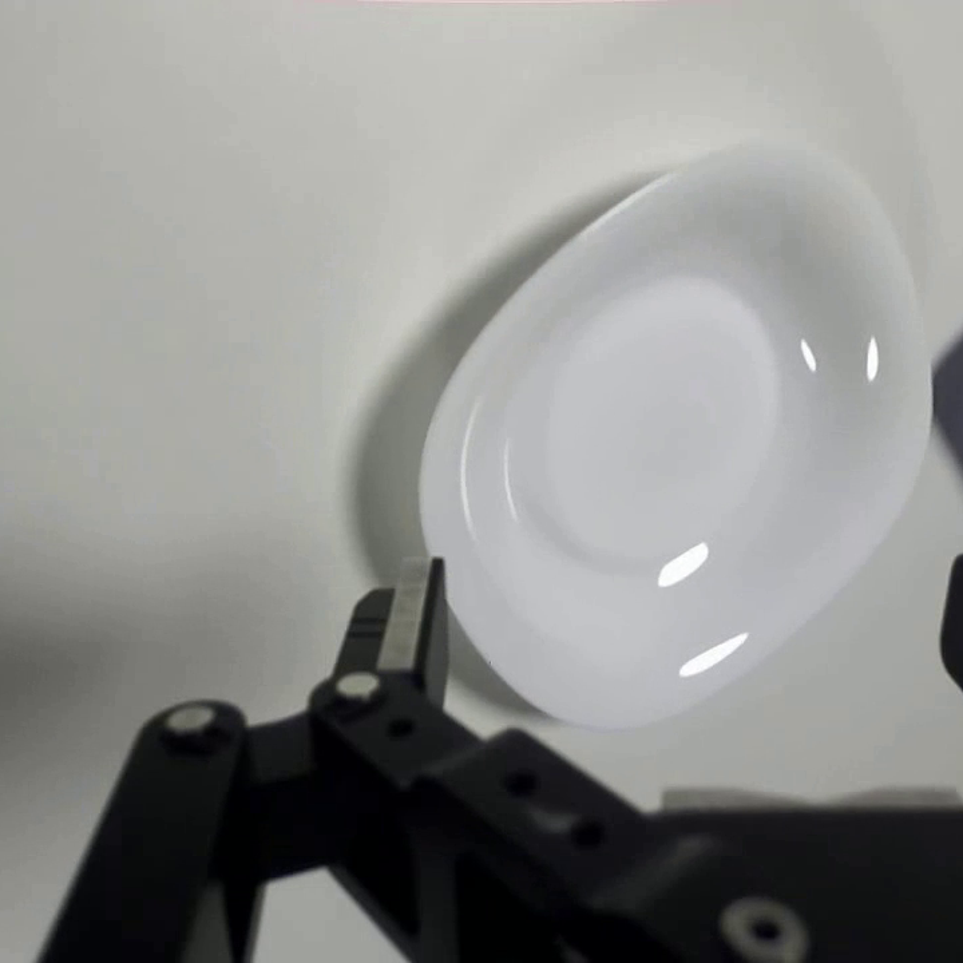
Quick one: is the plate under 31 cm wide? Yes or no? -> Yes.
